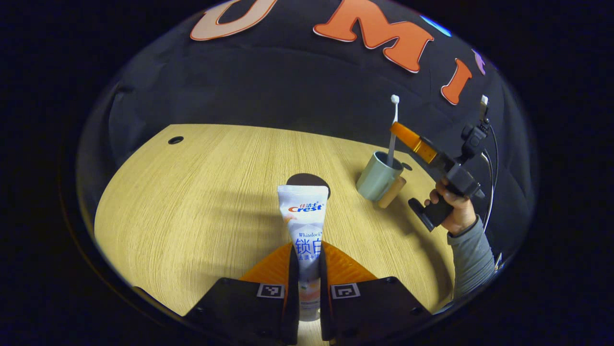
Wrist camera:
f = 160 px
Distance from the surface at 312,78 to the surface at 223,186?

Somewhere around 0.452 m.

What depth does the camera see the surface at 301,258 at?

Approximately 0.098 m.

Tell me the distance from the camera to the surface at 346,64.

About 0.357 m from the camera.

